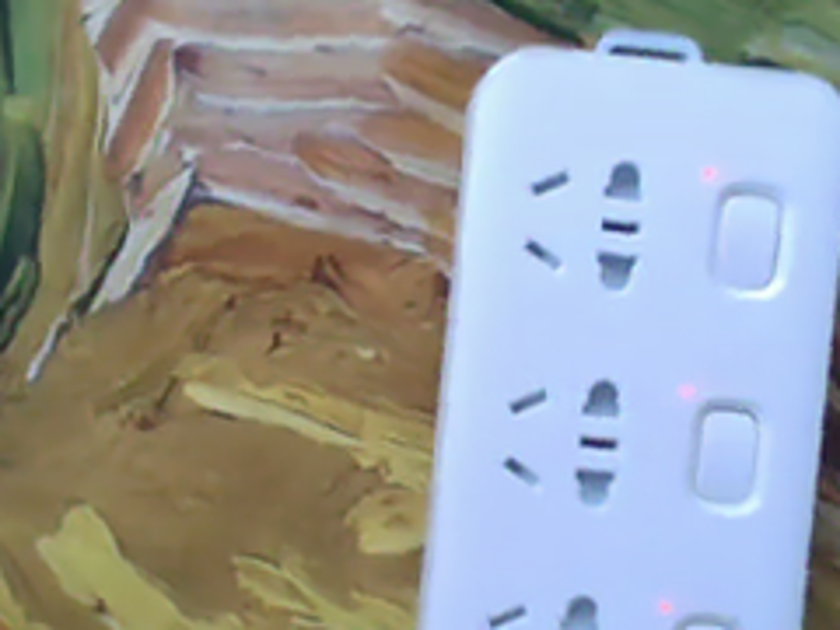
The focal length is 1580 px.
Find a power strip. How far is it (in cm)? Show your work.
Location: (659, 162)
Endpoints: (440, 440), (813, 476)
Apparent size = √((813 - 440)² + (476 - 440)²) = 375 px
Real size ≈ 7.2 cm
Distance = focal length × real size / apparent size = 1580 × 7.2 / 375 = 30.3 cm
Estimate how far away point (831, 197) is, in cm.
30.1
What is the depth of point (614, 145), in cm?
29.9
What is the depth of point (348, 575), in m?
0.327
